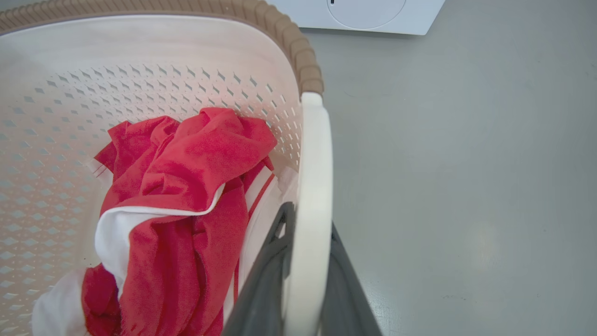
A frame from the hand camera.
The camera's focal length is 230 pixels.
Looking at the surface at column 117, row 118 and the surface at column 442, row 101, the one further back is the surface at column 442, row 101.
The surface at column 510, row 189 has a depth from the camera of twenty centimetres.
Seen from the camera, the surface at column 449, row 169 lies at a depth of twenty-one centimetres.
The picture puts the surface at column 133, row 151 at a depth of twenty centimetres.
The surface at column 94, row 164 and the surface at column 117, row 118 sit about six centimetres from each other.
